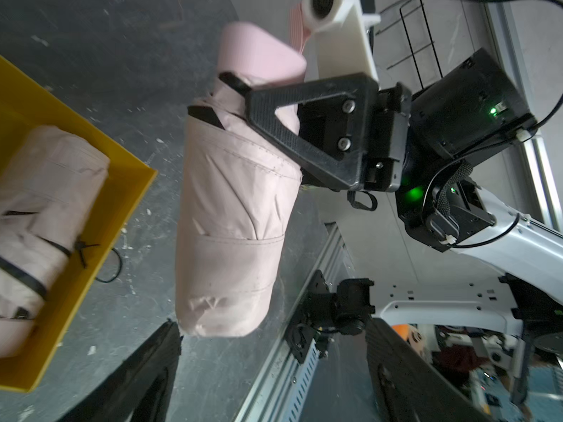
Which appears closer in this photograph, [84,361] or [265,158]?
[265,158]

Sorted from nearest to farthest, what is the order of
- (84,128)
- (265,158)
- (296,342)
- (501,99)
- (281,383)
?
1. (265,158)
2. (501,99)
3. (84,128)
4. (281,383)
5. (296,342)

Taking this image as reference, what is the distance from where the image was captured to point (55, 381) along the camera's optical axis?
0.206 meters

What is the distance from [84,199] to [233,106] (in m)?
0.189

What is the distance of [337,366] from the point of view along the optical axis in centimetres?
59.1

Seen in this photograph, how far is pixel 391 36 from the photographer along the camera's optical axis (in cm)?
54.8

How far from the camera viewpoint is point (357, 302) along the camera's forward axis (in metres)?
0.444

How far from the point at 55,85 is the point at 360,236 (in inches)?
30.26

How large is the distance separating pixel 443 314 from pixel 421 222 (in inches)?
8.96

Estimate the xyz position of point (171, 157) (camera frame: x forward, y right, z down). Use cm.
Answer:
(34.8, -16.4, -7.6)

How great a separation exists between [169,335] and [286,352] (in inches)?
16.76

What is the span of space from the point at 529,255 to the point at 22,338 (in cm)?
46.7

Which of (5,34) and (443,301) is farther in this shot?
(443,301)

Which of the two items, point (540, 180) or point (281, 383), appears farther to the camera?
point (540, 180)

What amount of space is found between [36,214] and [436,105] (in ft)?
1.044

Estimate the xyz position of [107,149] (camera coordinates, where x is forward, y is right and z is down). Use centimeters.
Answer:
(24.1, -18.2, -6.1)

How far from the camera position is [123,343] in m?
0.252

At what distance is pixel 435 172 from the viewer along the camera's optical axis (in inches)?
8.41

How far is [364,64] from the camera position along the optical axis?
158 millimetres

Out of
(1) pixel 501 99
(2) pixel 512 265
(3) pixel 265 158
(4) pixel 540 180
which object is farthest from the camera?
(4) pixel 540 180

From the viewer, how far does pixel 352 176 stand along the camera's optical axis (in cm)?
14.9

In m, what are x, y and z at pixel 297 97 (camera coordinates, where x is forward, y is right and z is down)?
(0.126, 0.008, -0.057)

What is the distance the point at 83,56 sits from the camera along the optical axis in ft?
0.910
